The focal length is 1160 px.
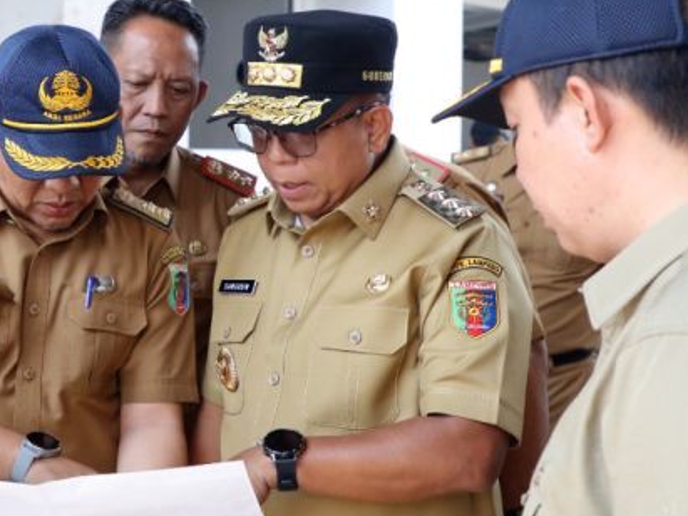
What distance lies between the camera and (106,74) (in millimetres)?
1879

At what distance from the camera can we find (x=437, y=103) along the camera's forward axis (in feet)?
29.6

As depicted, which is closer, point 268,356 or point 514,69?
point 514,69

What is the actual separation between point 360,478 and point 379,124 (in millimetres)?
620

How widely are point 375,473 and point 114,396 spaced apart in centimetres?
55

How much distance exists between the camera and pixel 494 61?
1.23m

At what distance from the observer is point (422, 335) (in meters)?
1.86

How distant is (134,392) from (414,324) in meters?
0.51

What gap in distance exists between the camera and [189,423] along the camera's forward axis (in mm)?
2139

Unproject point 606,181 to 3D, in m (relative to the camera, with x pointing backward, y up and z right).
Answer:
(-1.16, 0.08, 0.25)

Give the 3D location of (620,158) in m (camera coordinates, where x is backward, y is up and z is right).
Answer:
(-1.15, 0.10, 0.26)

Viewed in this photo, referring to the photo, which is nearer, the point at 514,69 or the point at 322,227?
the point at 514,69

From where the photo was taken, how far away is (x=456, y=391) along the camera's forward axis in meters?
1.77

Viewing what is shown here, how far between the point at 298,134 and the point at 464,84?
9877 millimetres

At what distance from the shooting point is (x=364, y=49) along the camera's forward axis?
6.32 ft

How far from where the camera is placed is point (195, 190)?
2.52 meters

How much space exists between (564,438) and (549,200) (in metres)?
0.24

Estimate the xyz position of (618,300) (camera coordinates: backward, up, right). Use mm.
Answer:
(-1133, -38, 253)

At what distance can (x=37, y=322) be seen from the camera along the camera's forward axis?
6.40 ft

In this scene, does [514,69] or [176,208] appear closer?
[514,69]

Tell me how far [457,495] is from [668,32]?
0.99m

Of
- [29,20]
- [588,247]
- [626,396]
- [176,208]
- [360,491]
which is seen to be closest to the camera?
[626,396]

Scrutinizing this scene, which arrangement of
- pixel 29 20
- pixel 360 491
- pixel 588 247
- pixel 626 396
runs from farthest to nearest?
pixel 29 20
pixel 360 491
pixel 588 247
pixel 626 396
